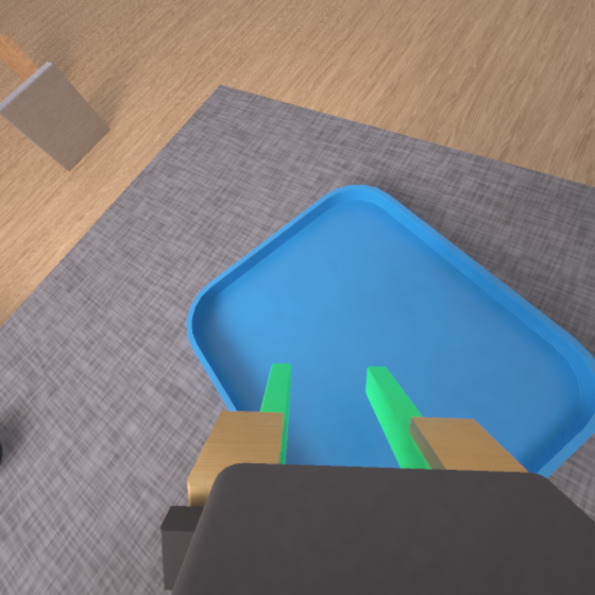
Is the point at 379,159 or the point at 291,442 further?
the point at 379,159

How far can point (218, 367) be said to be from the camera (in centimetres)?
26.6

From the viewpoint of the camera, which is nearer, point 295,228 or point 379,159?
point 295,228

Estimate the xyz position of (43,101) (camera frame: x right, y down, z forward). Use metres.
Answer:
(-1.140, -0.878, 1.286)

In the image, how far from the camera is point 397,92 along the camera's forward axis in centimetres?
126.8

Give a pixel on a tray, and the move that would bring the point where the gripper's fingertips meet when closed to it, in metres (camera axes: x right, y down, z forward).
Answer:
(396, 317), offset (0.071, -0.025, 0.101)

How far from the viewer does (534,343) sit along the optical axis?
22.6 cm

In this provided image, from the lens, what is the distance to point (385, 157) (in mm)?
323

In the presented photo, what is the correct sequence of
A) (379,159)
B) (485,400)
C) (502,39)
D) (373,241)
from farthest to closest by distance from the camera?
(502,39)
(379,159)
(373,241)
(485,400)

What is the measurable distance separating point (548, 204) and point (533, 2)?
185.3 cm

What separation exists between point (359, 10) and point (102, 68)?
158.8 centimetres

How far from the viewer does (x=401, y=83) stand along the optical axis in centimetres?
128.6

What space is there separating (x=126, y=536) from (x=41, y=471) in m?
0.107

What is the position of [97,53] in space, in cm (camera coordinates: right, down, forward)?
(-131.9, -160.6, 189.1)

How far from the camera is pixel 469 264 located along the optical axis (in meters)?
0.241

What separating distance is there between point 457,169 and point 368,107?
120.5 centimetres

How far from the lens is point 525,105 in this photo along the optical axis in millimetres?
1119

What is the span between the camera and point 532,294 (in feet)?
0.795
